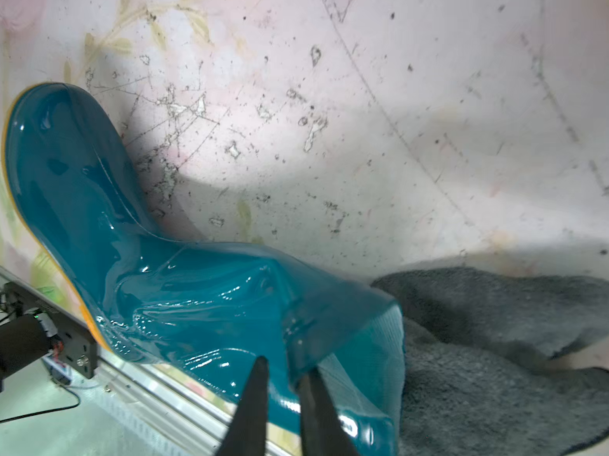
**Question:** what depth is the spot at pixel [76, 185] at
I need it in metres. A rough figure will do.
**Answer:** 0.18 m

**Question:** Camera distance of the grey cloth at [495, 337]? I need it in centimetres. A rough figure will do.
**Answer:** 17 cm

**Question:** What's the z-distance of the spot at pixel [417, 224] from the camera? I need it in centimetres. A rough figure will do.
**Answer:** 19 cm

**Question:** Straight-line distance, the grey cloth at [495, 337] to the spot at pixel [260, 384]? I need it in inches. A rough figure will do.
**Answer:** 6 in

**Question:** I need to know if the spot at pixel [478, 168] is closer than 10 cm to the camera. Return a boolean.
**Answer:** false

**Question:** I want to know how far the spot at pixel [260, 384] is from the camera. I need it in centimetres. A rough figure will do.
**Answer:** 7 cm

